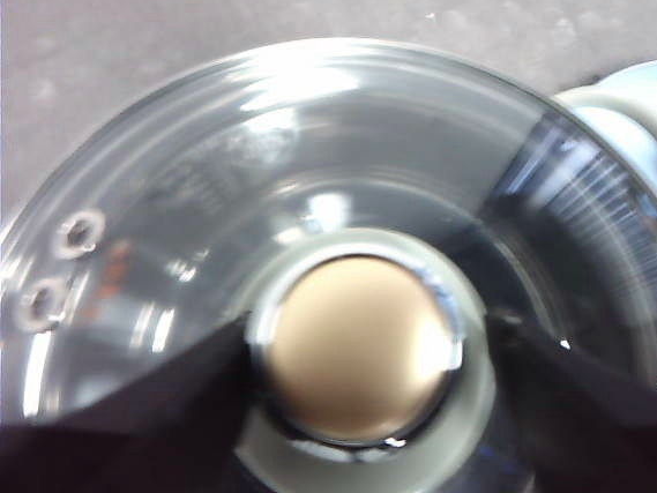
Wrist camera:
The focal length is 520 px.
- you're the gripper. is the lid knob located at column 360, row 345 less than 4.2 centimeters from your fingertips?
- yes
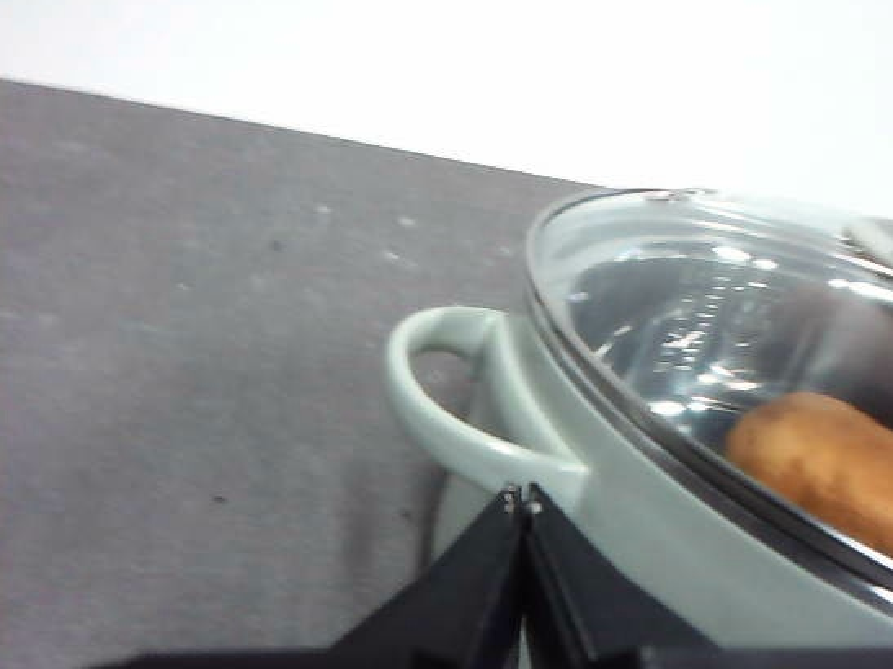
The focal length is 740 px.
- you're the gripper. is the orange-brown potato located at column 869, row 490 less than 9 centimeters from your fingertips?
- no
